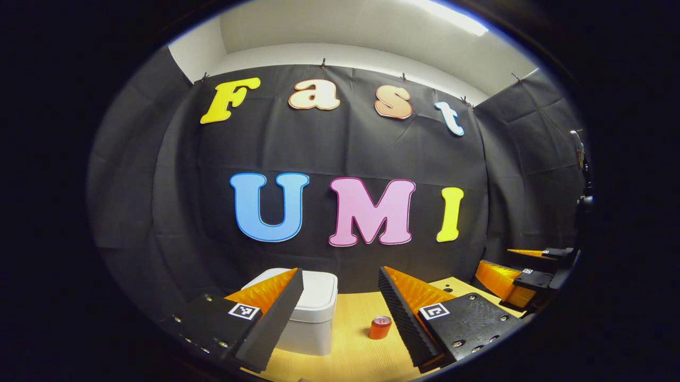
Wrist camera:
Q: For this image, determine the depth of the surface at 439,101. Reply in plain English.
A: 71.2cm, roughly.
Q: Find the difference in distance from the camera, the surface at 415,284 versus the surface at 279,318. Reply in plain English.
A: About 2.7cm.
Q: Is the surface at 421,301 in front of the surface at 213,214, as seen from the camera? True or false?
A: true
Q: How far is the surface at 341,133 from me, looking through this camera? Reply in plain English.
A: It's 66.7cm away.
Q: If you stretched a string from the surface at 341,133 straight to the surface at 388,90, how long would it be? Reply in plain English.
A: My estimate is 39.9cm.
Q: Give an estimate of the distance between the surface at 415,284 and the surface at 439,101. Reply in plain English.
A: Straight line: 106.4cm.
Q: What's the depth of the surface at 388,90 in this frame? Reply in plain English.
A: That's 68.9cm.
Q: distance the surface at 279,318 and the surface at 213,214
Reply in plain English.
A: Just about 76.4cm.
